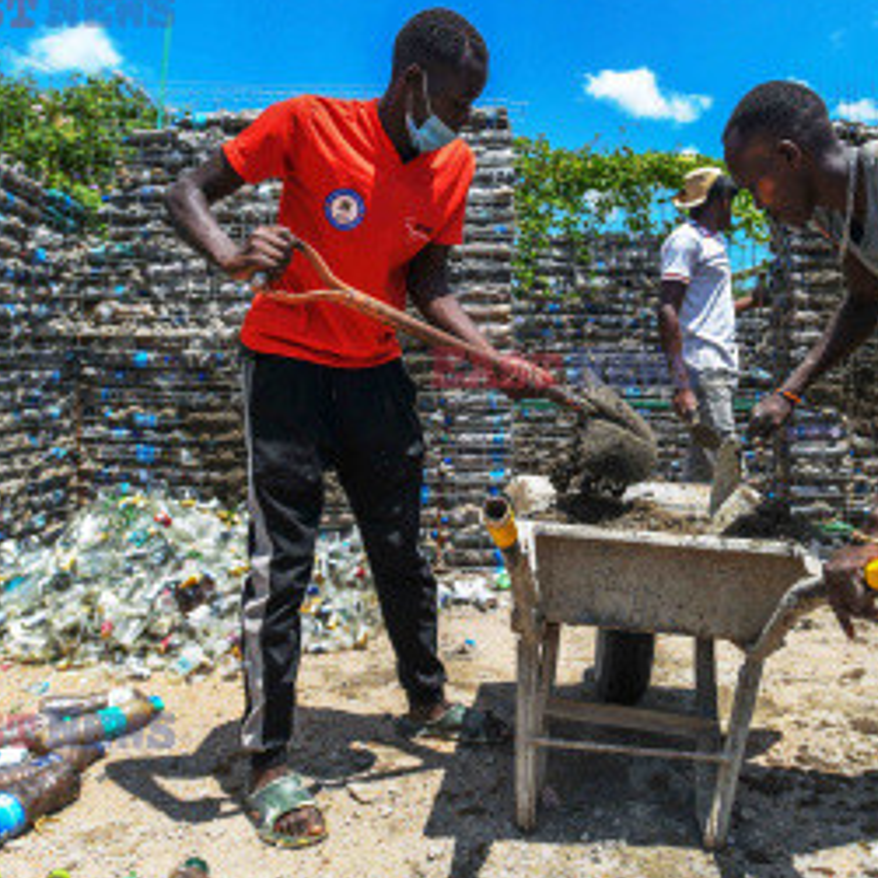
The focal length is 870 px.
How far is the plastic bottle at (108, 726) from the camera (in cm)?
295.1
